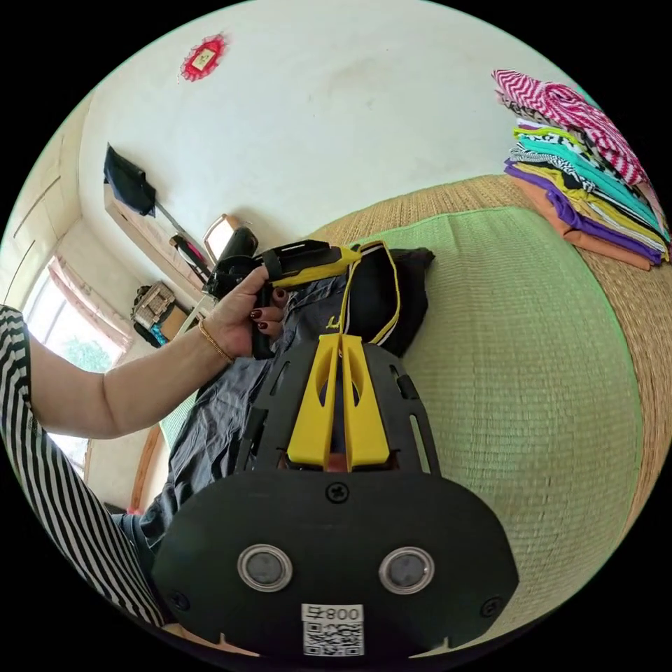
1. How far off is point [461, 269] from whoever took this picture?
33.1 centimeters
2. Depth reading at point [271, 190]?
88.1 centimeters
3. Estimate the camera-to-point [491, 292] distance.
26.9 centimeters
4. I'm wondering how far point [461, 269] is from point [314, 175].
86.7 centimeters
